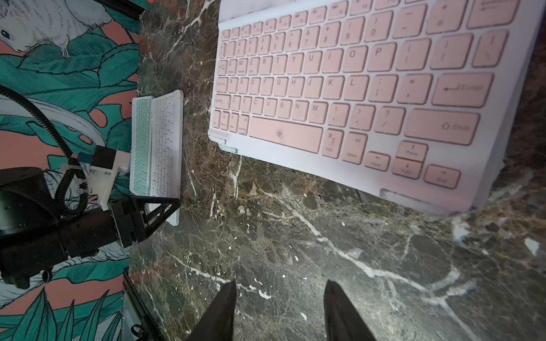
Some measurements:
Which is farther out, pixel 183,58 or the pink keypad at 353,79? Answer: pixel 183,58
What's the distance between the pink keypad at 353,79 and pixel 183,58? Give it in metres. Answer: 0.377
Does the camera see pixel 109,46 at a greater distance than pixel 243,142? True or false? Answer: true
